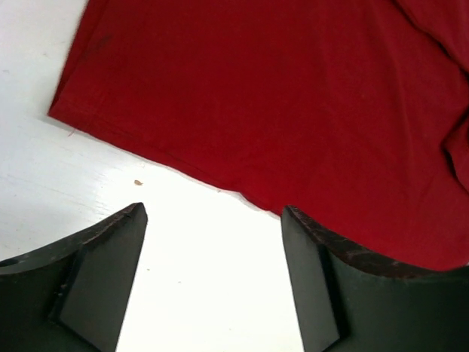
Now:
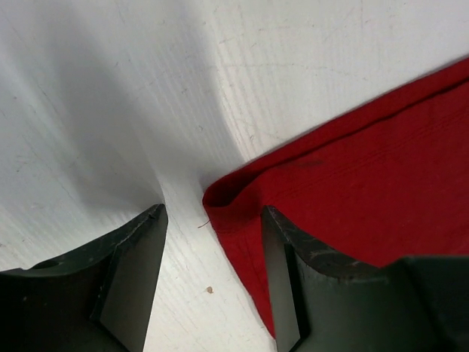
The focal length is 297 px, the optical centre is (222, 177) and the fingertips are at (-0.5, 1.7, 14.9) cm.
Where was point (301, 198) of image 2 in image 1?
[125, 70]
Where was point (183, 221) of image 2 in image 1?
[52, 136]
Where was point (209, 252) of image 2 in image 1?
[104, 153]
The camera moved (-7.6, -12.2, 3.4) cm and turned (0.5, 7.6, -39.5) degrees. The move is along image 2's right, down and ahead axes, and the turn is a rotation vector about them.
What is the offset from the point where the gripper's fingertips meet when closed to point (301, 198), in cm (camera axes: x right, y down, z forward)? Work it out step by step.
Same point in image 1: (125, 70)
Lens distortion: small
With the camera's turn undone = (125, 70) rotated by (-0.5, -7.6, 39.5) degrees = (177, 18)
Shift in y = 18 - 198 = -180 px
Pixels from centre = 18 - 177 = -159 px
Depth = (focal length · move down - pixels from centre · move ahead) / shift = (297 · (-12.2) - (-159) · 3.4) / (-180) = (-3623.4 - (-540.6)) / (-180) = -3082.8 / (-180) = 17.1 cm
Right of the camera = (x - centre x) · depth / focal length = (301 - 222) · 17.1 / 297 = 4.5 cm
Down from the camera = (y - centre y) · depth / focal length = (198 - 177) · 17.1 / 297 = 1.2 cm
From the fingertips = (right, down, depth) - fingertips = (4.5, 1.2, 17.1) - (-0.5, 1.7, 14.9) = (5.0, -0.5, 2.2) cm
Between the fingers? no
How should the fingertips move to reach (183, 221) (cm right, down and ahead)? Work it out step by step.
Same point in image 1: (52, 136)
Lens distortion: small
With the camera's turn undone = (52, 136) rotated by (-0.5, -7.6, 39.5) degrees = (71, 16)
Shift in y = 16 - 221 = -205 px
Pixels from centre = 16 - 177 = -161 px
Depth = (focal length · move down - pixels from centre · move ahead) / shift = (297 · (-12.2) - (-161) · 3.4) / (-205) = (-3623.4 - (-547.4)) / (-205) = -3076 / (-205) = 15.0 cm
Right of the camera = (x - centre x) · depth / focal length = (183 - 222) · 15.0 / 297 = -2.0 cm
Down from the camera = (y - centre y) · depth / focal length = (221 - 177) · 15.0 / 297 = 2.2 cm
From the fingertips = (right, down, depth) - fingertips = (-2.0, 2.2, 15.0) - (-0.5, 1.7, 14.9) = (-1.5, 0.5, 0.1) cm
Between the fingers? yes
